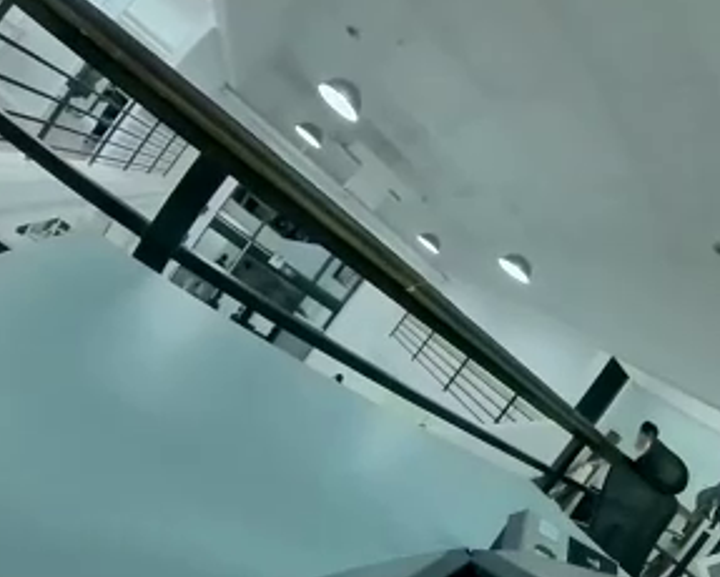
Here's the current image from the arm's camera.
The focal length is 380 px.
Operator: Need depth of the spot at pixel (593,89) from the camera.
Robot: around 2.59 meters
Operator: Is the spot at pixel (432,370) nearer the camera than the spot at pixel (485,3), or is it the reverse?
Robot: the spot at pixel (485,3)
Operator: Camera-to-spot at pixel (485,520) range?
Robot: around 0.49 meters
